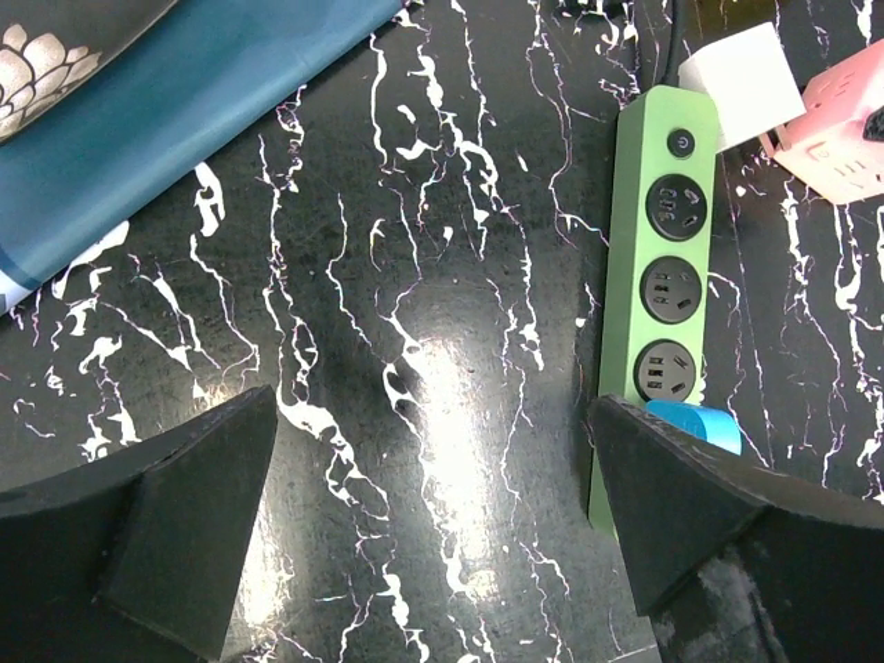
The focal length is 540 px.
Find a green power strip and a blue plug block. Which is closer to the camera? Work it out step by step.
Green power strip: at (667, 130), depth ~ 28.9 cm
Blue plug block: at (710, 424), depth ~ 22.6 cm
Depths: 22.6 < 28.9
Closer: blue plug block
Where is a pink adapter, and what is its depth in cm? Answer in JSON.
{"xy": [830, 145], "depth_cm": 30.4}
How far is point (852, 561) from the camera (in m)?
0.058
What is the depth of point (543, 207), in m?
0.305
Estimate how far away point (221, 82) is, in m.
0.262
